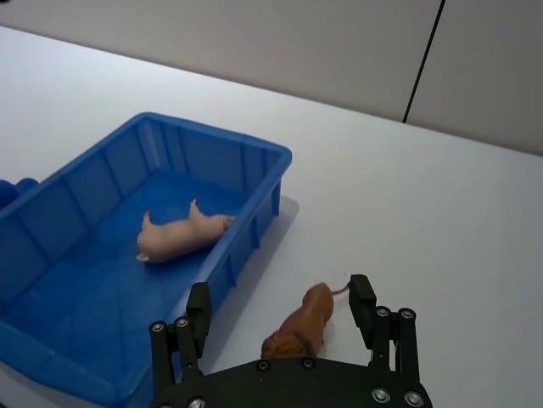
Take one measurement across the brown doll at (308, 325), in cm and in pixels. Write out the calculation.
Actual size ≈ 2.6 cm
Edges: (293, 312), (324, 339)
Apparent size = √((324 - 293)² + (339 - 312)²) = 41 px
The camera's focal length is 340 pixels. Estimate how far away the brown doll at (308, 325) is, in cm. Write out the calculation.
Distance from the camera = focal length · actual size / apparent size = 340 · 2.6 / 41 = 21.6 cm
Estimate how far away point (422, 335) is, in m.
0.265
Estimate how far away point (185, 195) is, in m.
0.370
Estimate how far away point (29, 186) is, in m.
0.346
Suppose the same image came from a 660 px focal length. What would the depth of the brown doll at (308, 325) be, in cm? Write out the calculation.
Distance from the camera = focal length · actual size / apparent size = 660 · 2.6 / 41 = 41.9 cm
